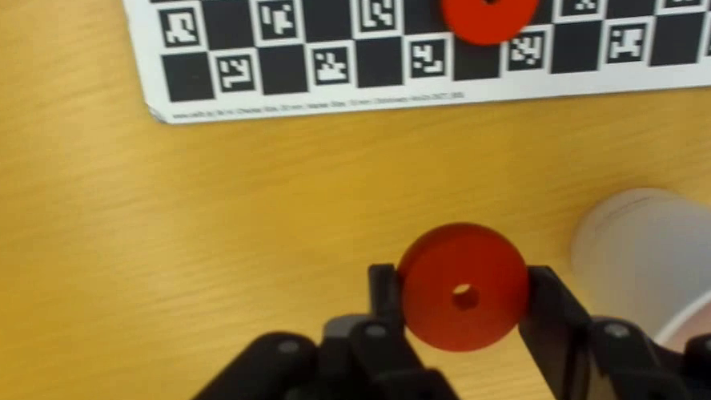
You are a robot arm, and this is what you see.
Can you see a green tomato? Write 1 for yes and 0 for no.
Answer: 0
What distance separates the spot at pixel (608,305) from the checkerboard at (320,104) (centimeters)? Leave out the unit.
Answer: 14.0
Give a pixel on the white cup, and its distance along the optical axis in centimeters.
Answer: (650,252), 20.9cm
